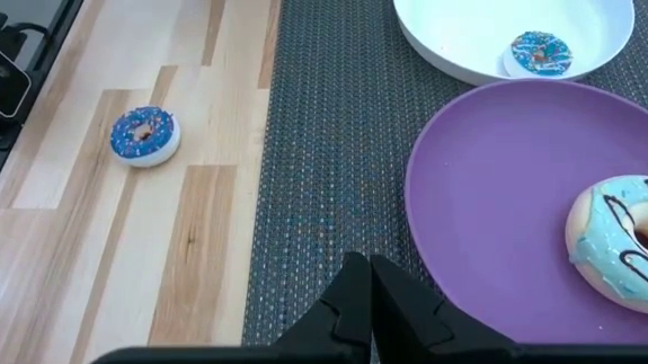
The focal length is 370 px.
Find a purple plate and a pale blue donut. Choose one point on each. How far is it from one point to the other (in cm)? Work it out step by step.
Purple plate: at (502, 214), depth ~ 24.0 cm
Pale blue donut: at (637, 243), depth ~ 20.0 cm
Difference in the image plane ~ 5.9 cm
Depth difference = 24.0 - 20.0 = 4.0 cm
Straight-line distance = sqrt(difference in the image plane**2 + depth difference**2) = sqrt(5.9**2 + 4.0**2) = 7.1 cm
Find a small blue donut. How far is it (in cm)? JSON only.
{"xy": [541, 51], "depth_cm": 28.1}
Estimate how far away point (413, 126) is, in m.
0.279
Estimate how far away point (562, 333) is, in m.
0.205
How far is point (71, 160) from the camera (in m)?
0.273
